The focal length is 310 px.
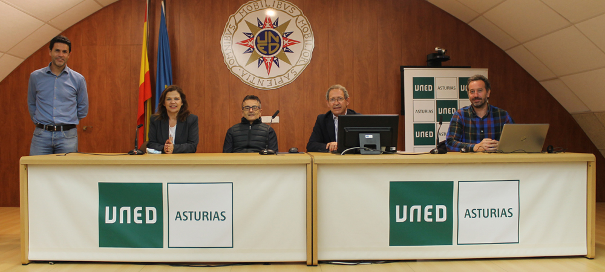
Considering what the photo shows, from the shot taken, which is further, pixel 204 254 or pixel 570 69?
pixel 570 69

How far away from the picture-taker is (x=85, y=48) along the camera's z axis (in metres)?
3.88

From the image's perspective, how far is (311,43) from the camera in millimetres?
3912

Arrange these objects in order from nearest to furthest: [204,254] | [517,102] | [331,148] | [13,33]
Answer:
[204,254] → [331,148] → [13,33] → [517,102]

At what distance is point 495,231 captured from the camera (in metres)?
1.88

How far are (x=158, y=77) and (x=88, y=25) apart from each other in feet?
3.93

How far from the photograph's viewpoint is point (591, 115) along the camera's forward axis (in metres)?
3.71

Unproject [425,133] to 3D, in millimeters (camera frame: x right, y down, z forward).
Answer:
(1489, -33, 3773)

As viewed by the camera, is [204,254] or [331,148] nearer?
[204,254]

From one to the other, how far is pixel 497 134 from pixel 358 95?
5.59ft

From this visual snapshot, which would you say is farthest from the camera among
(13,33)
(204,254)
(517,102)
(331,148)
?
(517,102)

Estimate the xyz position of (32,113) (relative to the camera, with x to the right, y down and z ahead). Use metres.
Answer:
(-2.25, -0.19, 2.59)

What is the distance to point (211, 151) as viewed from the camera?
399cm

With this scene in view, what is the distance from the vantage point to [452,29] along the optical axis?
4.00 m

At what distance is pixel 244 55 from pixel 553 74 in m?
3.72

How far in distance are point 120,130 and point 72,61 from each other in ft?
3.41

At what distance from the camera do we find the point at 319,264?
1853 mm

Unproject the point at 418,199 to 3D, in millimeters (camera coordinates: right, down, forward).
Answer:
(687, 375, 1852)

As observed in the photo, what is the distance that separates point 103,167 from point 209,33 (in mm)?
2530

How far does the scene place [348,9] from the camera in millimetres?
3945

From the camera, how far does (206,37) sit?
390cm

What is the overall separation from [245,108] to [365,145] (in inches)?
50.4

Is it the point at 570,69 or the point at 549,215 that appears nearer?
the point at 549,215
